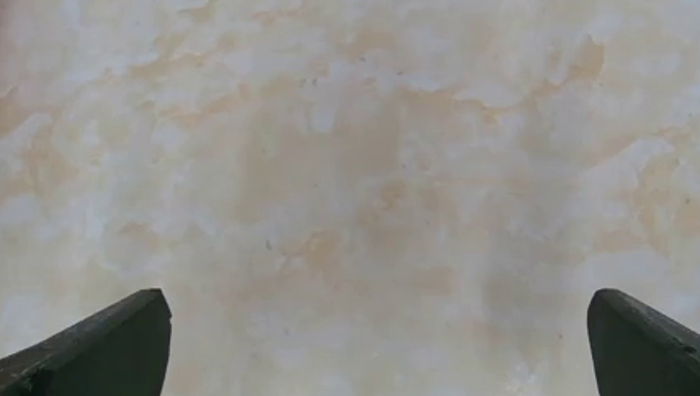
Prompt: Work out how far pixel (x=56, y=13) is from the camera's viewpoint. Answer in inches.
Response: The depth of pixel (x=56, y=13) is 17.5 inches.

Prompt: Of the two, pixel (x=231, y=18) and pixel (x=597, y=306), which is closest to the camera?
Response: Of pixel (x=231, y=18) and pixel (x=597, y=306), the camera is closer to pixel (x=597, y=306).

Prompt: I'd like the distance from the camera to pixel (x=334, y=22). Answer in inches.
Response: Pixel (x=334, y=22) lies at roughly 14.7 inches from the camera.

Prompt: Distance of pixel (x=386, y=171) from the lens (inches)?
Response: In camera coordinates, pixel (x=386, y=171) has a depth of 13.9 inches.

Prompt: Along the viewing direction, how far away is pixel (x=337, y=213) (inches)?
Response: Relative to the camera, pixel (x=337, y=213) sits at a depth of 14.2 inches.

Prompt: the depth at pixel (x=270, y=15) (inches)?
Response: Measured from the camera, pixel (x=270, y=15) is 15.3 inches away.

